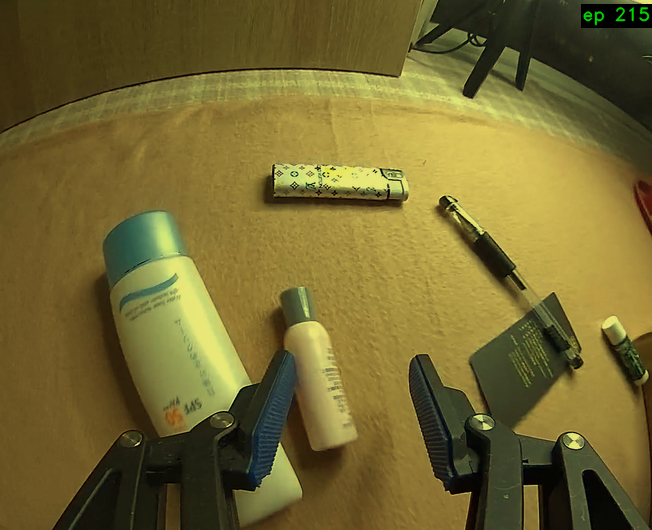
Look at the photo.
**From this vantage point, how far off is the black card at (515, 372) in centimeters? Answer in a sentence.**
Measured from the camera, the black card at (515, 372) is 15.3 cm away.

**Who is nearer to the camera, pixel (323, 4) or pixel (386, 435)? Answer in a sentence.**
In the depth comparison of pixel (323, 4) and pixel (386, 435), the closer one is pixel (386, 435).

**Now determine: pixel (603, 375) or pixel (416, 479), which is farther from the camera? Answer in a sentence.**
As for pixel (603, 375) and pixel (416, 479), the farther away is pixel (603, 375).

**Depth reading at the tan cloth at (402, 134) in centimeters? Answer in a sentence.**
Looking through the camera, the tan cloth at (402, 134) is about 22.5 cm away.

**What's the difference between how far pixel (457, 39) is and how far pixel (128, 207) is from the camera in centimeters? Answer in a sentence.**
Behind pixel (128, 207), at a greater camera distance, sits pixel (457, 39), by 18.2 cm.

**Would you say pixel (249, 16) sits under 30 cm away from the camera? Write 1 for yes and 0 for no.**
1

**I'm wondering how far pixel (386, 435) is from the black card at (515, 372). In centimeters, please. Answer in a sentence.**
Taking depth into account, the black card at (515, 372) and pixel (386, 435) are 8.6 cm apart.

